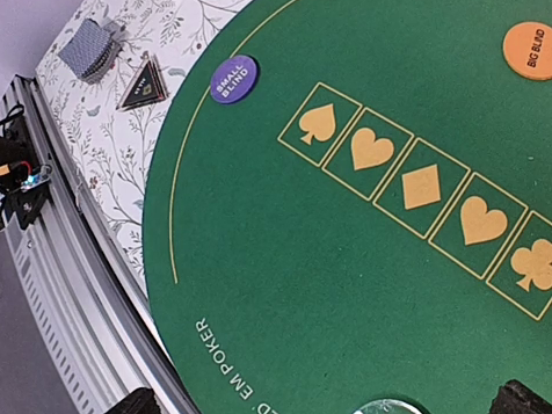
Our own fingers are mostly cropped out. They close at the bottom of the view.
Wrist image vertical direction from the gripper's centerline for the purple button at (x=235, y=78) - Up
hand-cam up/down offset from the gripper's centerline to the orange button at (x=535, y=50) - 89mm up
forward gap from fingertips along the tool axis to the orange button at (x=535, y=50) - 201mm
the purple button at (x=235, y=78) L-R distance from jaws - 73mm to the left
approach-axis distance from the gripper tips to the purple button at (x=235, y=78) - 275mm
